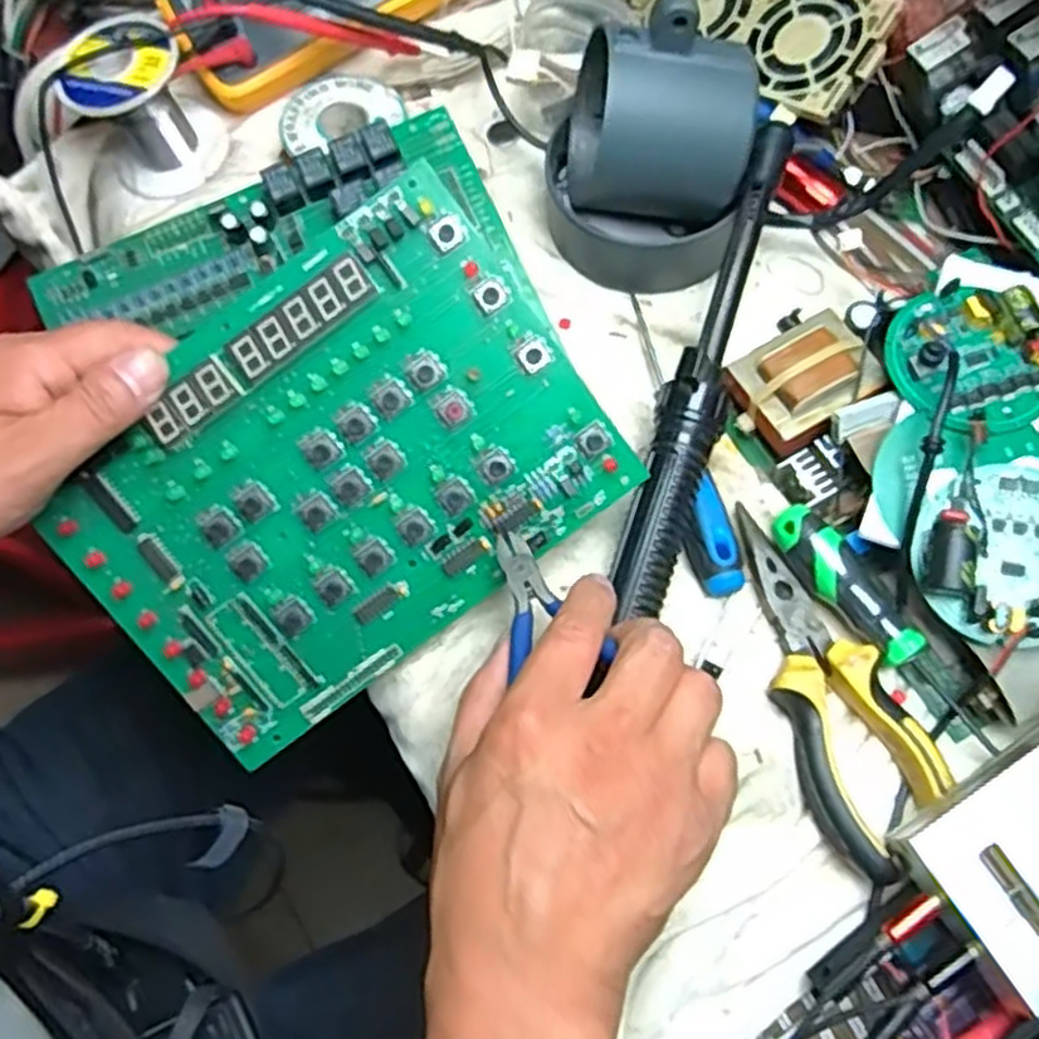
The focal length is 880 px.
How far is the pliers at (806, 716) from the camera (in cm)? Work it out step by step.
Edge pixels: (737, 503), (922, 803)
Physical size parallel to the image plane ≈ 14.4 cm
Size in the image = √((922 − 737)² + (803 − 503)²) = 352 px
Distance from the camera = focal length × physical size / size in the image = 880 × 14.4 / 352 = 36.0 cm
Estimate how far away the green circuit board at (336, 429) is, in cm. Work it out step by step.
Edge pixels: (115, 623), (538, 305)
Physical size parallel to the image plane ≈ 22.0 cm
Size in the image = √((538 − 115)² + (623 − 305)²) = 529 px
Distance from the camera = focal length × physical size / size in the image = 880 × 22.0 / 529 = 36.6 cm
